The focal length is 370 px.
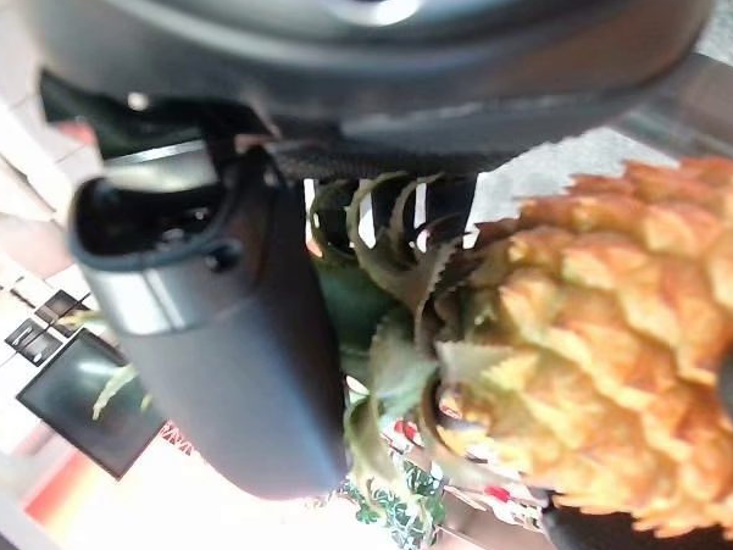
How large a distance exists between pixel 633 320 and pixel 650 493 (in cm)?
4.1

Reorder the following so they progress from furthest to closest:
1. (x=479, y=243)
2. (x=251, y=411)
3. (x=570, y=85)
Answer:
(x=479, y=243) → (x=251, y=411) → (x=570, y=85)

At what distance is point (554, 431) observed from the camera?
0.277 feet

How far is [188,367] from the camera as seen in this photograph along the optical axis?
59 millimetres

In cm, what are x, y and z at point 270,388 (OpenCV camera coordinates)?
(-1.8, 2.1, 6.6)

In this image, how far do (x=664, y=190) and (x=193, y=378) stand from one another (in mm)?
114

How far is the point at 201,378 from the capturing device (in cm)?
6.1

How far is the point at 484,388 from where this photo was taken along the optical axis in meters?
0.09

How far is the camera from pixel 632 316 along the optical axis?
8.1 cm

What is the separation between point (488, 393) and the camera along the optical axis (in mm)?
89

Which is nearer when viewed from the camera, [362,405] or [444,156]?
[444,156]

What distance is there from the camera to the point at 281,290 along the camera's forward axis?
6.0 centimetres

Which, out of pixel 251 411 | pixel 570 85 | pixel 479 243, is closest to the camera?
pixel 570 85

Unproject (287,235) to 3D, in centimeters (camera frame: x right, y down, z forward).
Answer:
(-1.3, -0.7, 6.0)

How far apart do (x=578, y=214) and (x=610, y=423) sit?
5.0 cm

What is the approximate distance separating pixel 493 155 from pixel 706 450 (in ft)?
0.28

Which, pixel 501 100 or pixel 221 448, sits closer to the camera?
pixel 501 100

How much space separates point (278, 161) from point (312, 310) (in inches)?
1.08

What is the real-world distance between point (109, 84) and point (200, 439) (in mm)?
63

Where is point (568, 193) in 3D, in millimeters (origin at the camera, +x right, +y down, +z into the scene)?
(57, -23, 106)

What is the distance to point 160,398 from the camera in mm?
65

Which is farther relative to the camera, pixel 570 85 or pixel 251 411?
pixel 251 411

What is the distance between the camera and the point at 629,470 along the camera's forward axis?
0.274 ft
